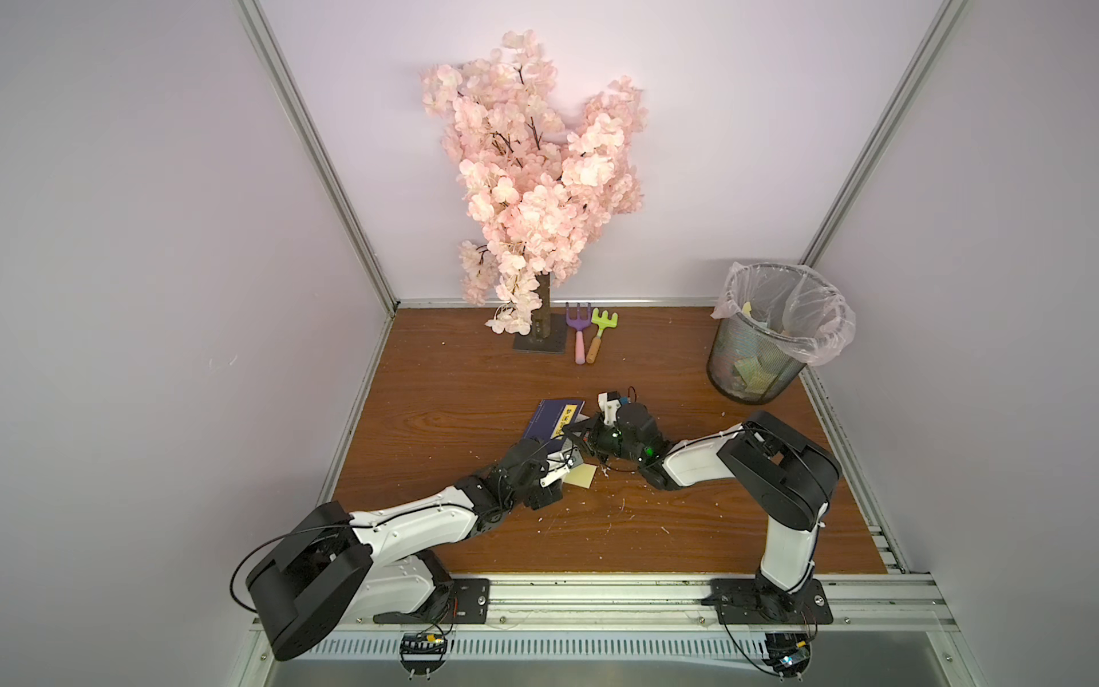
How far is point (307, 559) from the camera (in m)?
0.468
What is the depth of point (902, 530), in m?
0.865
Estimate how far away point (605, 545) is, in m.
0.814
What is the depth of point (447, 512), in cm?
56.7
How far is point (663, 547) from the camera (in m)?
0.813
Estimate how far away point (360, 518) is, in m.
0.480
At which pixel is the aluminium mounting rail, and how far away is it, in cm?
(526, 620), 74.0 cm
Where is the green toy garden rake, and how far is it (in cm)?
(601, 323), 118.7 cm
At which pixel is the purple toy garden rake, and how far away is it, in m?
(578, 323), 1.187 m
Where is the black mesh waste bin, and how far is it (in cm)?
(746, 363), 94.1 cm
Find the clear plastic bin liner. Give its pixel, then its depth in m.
(797, 309), 0.949 m
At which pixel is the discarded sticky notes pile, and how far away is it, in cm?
(758, 380), 91.7 cm
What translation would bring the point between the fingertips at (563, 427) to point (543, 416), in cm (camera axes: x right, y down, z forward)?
-4.7, -1.1, 7.5
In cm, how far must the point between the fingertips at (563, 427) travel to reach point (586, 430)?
10.2
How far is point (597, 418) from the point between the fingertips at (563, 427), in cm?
10.7
